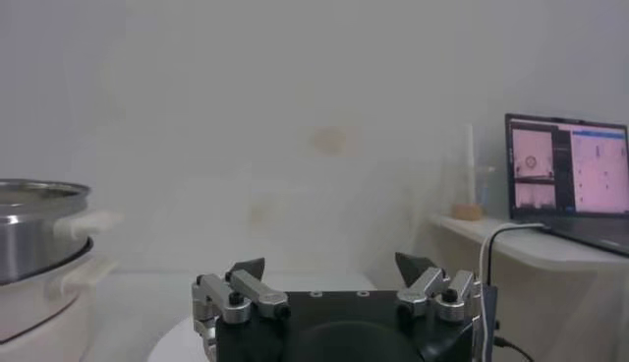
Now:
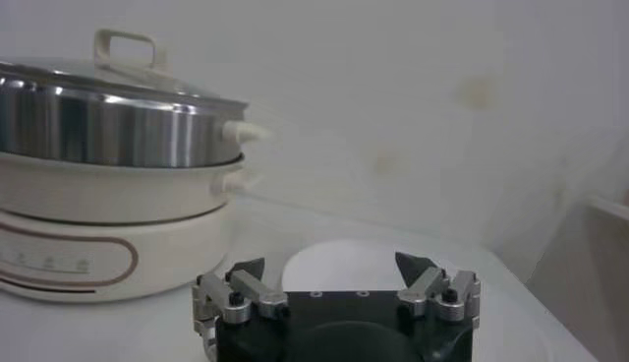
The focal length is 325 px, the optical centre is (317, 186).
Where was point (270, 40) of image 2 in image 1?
[125, 109]
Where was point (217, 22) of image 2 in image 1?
[61, 92]
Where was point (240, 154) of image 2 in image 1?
[87, 243]
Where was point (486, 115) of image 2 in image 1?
[339, 160]
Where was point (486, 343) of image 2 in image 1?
out of view
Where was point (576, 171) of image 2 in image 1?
[417, 197]
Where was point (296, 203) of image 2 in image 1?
[176, 268]
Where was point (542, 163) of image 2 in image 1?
[391, 194]
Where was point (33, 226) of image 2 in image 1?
out of view
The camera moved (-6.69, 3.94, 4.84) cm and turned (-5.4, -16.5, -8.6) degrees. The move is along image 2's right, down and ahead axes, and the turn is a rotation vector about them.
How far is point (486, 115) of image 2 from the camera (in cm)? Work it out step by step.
Same point in image 1: (339, 160)
Lens distortion: small
Corrected for the turn = (339, 160) rotated by (5.4, 16.5, 8.6) degrees = (445, 137)
Shift in x = 445 - 486 = -41 px
Pixels from centre = 445 - 317 = 128 px
Depth = (focal length * move right - pixels from centre * move ahead) / shift = (325 * (-6.69) - 128 * 4.84) / (-41) = (-2174.25 - 619.52) / (-41) = -2793.77 / (-41) = 68.1 cm
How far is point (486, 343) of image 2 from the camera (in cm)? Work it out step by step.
Same point in image 1: out of view, so can't triangulate
Estimated depth: about 36.7 cm
